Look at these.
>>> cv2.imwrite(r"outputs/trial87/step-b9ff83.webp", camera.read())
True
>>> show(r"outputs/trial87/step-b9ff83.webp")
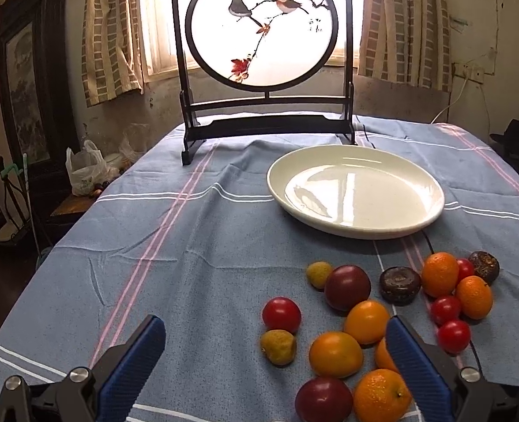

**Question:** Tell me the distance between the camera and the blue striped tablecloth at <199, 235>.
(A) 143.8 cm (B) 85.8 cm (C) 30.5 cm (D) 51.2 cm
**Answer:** (C) 30.5 cm

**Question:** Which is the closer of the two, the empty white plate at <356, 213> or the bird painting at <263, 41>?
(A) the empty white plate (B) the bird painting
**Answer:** (A) the empty white plate

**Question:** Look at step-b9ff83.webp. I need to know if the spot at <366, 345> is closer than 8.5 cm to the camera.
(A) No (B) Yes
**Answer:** (A) No

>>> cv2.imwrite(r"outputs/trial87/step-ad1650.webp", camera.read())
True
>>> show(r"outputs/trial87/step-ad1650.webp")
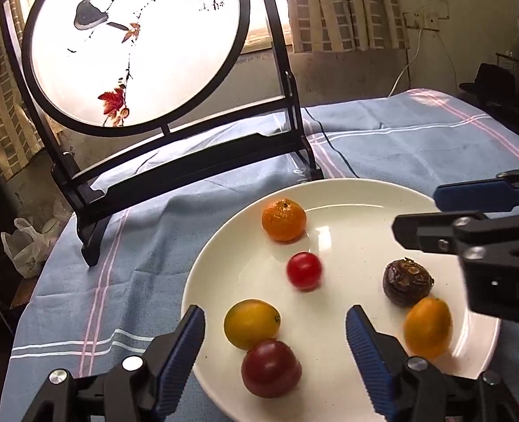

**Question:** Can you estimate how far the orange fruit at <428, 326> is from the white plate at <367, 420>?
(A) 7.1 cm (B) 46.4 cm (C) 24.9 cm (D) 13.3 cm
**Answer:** (A) 7.1 cm

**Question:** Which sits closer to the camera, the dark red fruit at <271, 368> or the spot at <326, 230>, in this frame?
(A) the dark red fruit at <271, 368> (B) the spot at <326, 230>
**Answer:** (A) the dark red fruit at <271, 368>

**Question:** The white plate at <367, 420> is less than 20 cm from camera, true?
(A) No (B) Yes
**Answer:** (B) Yes

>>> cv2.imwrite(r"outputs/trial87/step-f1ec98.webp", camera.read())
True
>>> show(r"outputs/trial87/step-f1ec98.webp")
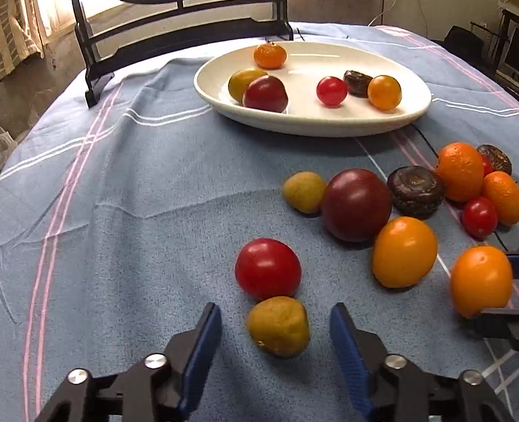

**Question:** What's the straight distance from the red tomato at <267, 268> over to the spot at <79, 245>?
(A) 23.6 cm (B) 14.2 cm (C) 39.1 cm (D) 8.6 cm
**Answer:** (B) 14.2 cm

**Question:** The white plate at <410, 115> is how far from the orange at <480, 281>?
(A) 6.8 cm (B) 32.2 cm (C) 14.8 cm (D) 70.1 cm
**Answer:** (C) 14.8 cm

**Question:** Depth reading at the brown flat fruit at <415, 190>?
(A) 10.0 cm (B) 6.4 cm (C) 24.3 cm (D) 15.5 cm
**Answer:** (D) 15.5 cm

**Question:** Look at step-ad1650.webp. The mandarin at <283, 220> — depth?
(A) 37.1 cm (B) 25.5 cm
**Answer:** (B) 25.5 cm

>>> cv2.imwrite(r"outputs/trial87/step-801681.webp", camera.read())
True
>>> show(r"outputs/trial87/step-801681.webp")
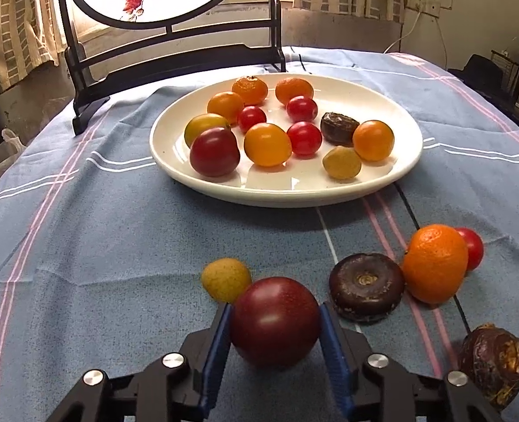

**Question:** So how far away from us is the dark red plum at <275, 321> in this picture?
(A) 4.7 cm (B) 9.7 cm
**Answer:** (B) 9.7 cm

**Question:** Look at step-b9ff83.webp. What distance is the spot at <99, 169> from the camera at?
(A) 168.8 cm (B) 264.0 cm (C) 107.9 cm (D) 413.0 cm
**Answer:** (C) 107.9 cm

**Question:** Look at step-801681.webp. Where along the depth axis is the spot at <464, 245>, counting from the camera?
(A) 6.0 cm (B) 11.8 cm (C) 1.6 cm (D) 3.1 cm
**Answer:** (B) 11.8 cm

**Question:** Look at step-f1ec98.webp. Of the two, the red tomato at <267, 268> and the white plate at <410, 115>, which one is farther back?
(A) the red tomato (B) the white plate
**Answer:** (B) the white plate

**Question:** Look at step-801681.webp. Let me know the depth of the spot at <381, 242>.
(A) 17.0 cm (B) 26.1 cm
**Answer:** (A) 17.0 cm

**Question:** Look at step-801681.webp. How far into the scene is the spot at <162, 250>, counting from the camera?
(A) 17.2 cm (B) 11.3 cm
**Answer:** (A) 17.2 cm

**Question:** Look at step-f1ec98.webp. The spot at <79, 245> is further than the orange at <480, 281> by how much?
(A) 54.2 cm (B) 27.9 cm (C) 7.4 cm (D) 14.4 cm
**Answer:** (C) 7.4 cm

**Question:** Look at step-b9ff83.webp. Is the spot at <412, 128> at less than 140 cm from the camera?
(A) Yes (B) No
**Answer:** (A) Yes

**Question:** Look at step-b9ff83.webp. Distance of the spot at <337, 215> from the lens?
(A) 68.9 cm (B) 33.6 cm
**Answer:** (B) 33.6 cm

